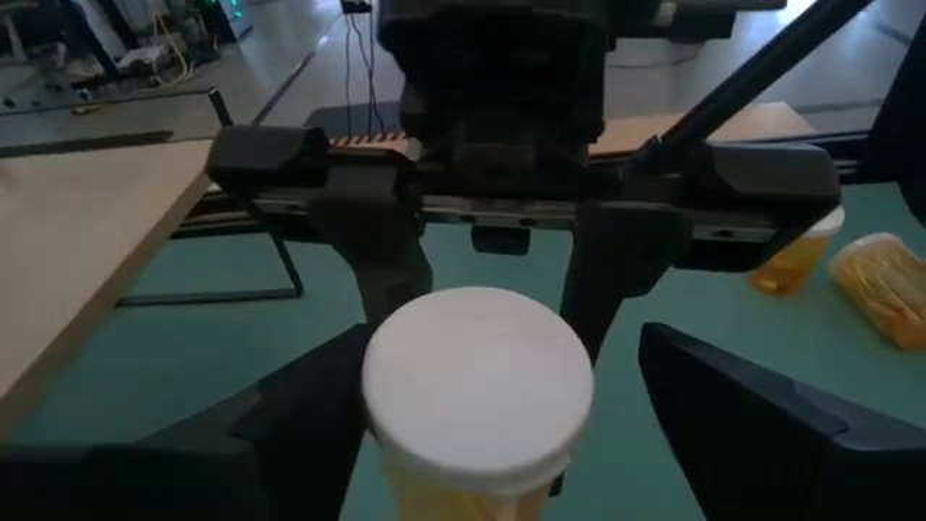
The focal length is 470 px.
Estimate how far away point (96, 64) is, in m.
3.68
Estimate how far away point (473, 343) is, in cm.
8.5
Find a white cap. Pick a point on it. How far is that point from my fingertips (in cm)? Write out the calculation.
Where the fingertips would meet: at (510, 346), depth ≈ 11.0 cm
White cap: at (478, 366), depth ≈ 8.2 cm
Forward = object depth - fingertip depth = 8.2 - 11.0 = -2.8 cm
Right of the fingertips ≈ -0.8 cm
Down from the fingertips ≈ -0.1 cm
Distance = √(forward² + right² + down²) = √((-2.8)² + (-0.8)² + (-0.1)²) = 2.9 cm
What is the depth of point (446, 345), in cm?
8.5
